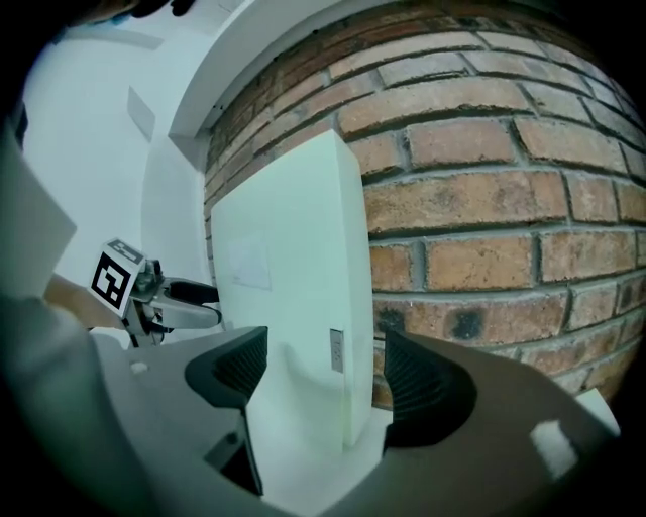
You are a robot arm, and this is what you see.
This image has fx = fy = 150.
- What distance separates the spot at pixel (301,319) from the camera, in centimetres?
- The camera is 12.0 cm from the spot at pixel (301,319).
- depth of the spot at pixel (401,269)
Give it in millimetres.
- The camera is 137 mm from the spot at pixel (401,269).
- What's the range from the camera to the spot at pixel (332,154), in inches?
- 3.8 in or so.
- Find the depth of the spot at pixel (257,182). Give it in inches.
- It's roughly 5.5 in from the lens.
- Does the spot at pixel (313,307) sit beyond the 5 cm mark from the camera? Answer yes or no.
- Yes
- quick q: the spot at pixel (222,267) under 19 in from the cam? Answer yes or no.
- Yes
